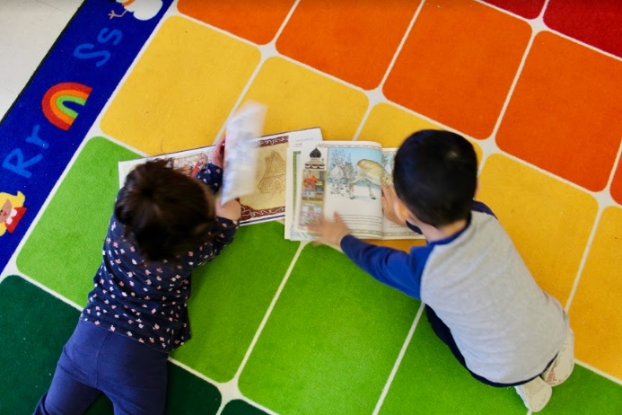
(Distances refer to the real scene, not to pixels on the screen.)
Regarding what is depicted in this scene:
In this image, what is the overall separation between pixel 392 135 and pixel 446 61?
0.24 meters

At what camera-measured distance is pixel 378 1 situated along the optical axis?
124 cm

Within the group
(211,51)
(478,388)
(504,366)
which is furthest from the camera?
(211,51)

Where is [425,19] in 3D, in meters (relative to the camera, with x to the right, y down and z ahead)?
(0.29, -0.48, 1.23)

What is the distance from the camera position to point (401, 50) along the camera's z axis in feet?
3.98

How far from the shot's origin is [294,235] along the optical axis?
1.11 meters

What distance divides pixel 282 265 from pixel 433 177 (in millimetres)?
476

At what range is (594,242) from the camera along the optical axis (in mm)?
1109

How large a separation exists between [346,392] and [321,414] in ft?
0.23

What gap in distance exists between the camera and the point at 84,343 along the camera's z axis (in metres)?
0.99

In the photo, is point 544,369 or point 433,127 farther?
point 433,127

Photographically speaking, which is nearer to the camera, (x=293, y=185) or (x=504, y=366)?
(x=504, y=366)

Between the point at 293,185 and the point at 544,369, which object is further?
the point at 293,185

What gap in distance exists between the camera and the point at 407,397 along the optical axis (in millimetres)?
1043

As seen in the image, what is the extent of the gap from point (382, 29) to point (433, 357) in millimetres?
807

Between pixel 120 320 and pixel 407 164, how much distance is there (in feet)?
2.15

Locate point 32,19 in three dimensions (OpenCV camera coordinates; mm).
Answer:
(-734, -496, 1271)

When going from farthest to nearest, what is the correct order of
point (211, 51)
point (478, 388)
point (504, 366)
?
point (211, 51) → point (478, 388) → point (504, 366)

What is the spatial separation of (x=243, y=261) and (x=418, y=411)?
0.51m

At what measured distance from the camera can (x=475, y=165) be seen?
0.78 m

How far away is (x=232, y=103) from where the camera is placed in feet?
3.94

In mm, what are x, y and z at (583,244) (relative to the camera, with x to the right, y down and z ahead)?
(628, 86, 1108)

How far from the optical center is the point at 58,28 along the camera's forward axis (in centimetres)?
126
